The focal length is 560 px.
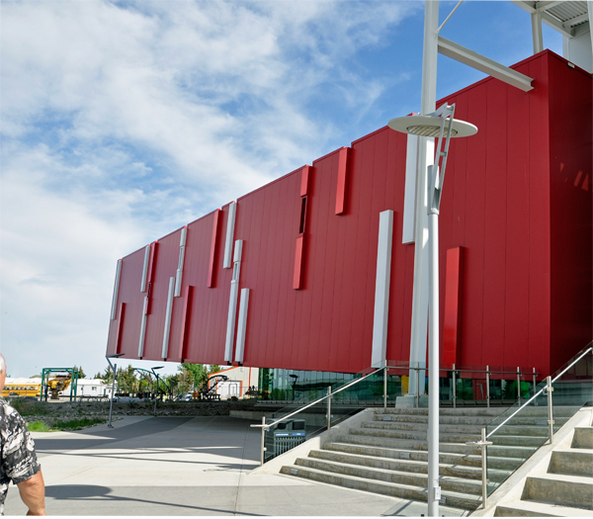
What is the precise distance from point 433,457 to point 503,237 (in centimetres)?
957

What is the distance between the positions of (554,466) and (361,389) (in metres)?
5.90

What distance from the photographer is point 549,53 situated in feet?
48.9

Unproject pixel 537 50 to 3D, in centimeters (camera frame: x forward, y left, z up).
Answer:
(2030, -872, 755)

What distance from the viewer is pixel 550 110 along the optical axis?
47.6 ft

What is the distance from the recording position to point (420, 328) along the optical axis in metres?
16.0

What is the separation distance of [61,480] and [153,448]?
18.3 feet

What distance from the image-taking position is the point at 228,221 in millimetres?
29734

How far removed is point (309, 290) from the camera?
22.6 m

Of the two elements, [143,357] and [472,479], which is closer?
[472,479]

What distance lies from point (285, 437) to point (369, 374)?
2.73 metres

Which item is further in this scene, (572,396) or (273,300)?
(273,300)

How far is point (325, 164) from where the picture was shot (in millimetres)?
22906

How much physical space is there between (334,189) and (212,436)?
1033cm

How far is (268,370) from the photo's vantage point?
42438 millimetres

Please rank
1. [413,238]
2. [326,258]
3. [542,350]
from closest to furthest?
[542,350] → [413,238] → [326,258]

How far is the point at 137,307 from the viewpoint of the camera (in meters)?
41.1

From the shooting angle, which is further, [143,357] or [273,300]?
[143,357]

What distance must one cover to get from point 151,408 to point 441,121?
33.0 meters

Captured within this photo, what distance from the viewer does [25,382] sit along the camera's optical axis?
77.9 m

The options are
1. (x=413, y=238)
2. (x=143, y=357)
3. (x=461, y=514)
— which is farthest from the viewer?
(x=143, y=357)

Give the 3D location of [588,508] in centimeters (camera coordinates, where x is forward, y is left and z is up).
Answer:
(705, -368, -314)

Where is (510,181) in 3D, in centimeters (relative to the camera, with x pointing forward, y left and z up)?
(1505, -575, 210)
